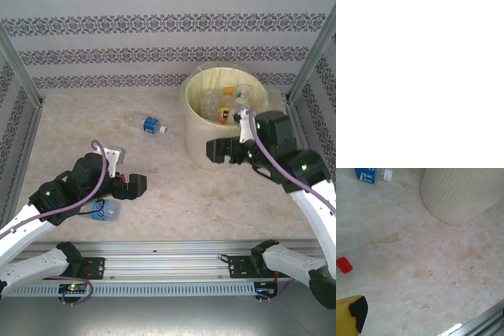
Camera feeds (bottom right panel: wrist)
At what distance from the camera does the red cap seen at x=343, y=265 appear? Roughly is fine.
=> ~26 cm
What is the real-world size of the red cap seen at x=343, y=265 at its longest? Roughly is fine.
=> ~3 cm
